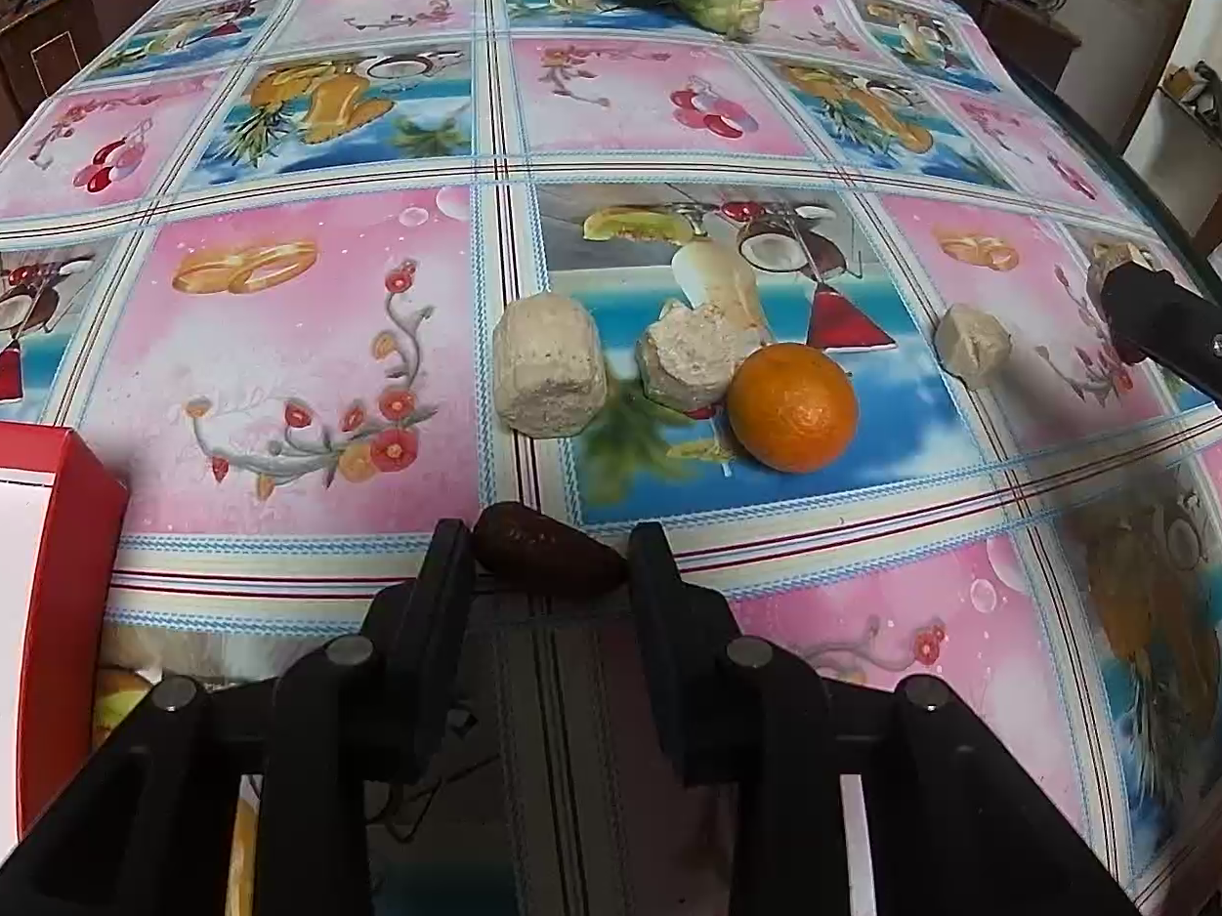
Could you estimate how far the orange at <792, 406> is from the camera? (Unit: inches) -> About 4.9 inches
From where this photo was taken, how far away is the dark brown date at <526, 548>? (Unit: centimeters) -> About 11.5 centimeters
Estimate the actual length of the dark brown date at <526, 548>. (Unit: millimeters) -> About 31 millimeters
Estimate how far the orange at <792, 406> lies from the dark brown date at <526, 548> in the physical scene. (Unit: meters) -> About 0.064 meters
